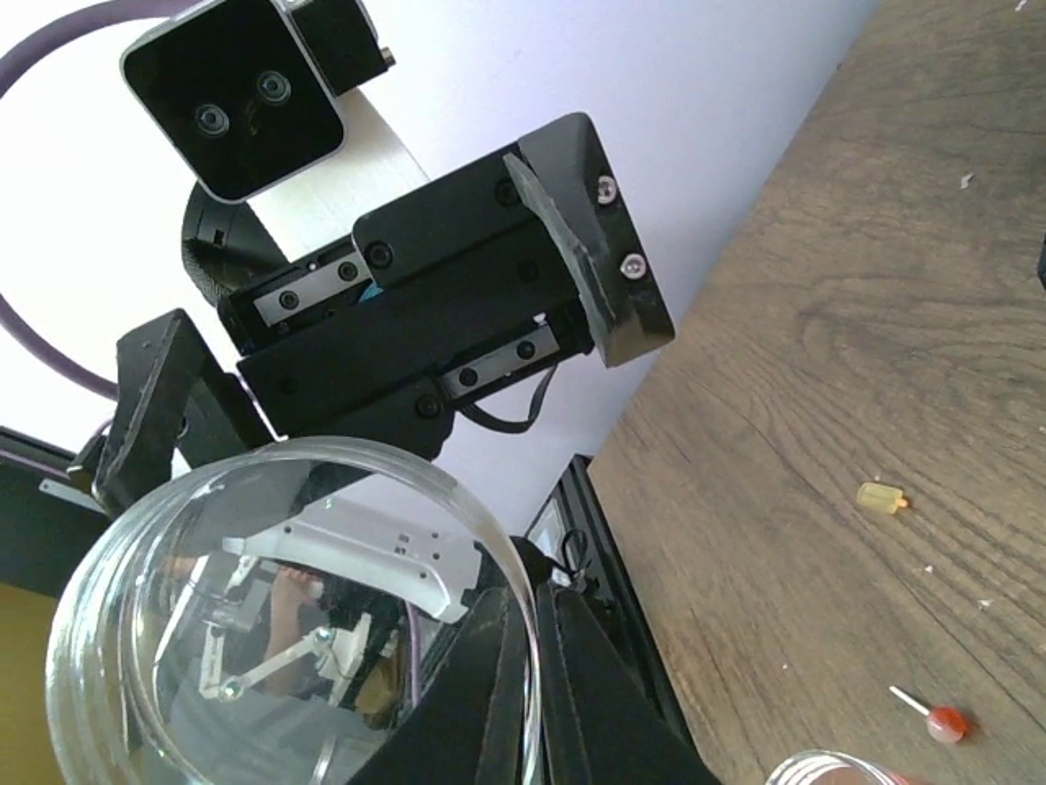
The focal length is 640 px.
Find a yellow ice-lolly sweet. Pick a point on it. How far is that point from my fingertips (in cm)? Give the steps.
Where the fingertips would meet: pixel (530, 622), depth ≈ 9.5 cm
Yellow ice-lolly sweet: pixel (876, 497), depth ≈ 37.9 cm
Forward = object depth - fingertip depth = 37.9 - 9.5 = 28.4 cm
Right of the fingertips ≈ 21.2 cm
Down from the fingertips ≈ 2.9 cm
Total distance = √(forward² + right² + down²) = √(28.4² + 21.2² + 2.9²) = 35.6 cm
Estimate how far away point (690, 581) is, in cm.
51.4
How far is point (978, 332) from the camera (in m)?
0.367
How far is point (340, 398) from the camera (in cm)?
19.3
